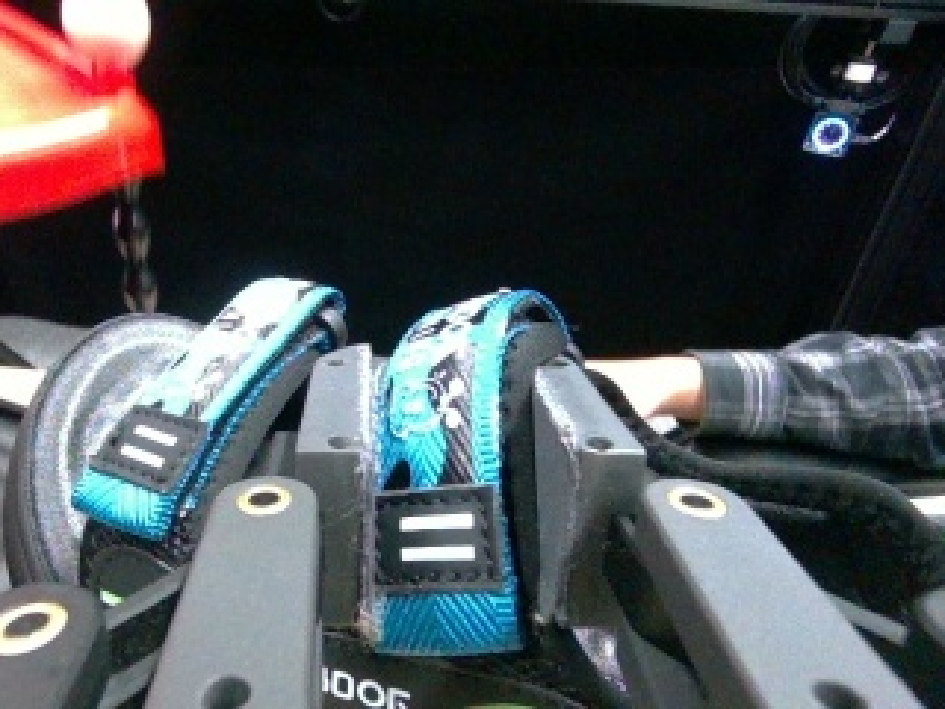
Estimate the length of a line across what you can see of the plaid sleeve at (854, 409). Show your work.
Real size ≈ 8.7 cm
Endpoints: (848, 335), (858, 450)
Apparent size = sqrt((858 - 848)^2 + (450 - 335)^2) = 115 px
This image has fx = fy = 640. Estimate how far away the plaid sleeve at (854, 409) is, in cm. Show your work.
Depth = focal length * real size / apparent size = 640 * 8.7 / 115 = 48.4 cm
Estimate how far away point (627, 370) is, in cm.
48.3
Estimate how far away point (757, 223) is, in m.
1.33
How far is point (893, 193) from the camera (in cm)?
109.8
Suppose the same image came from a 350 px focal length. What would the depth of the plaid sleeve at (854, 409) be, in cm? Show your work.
Depth = focal length * real size / apparent size = 350 * 8.7 / 115 = 26.5 cm
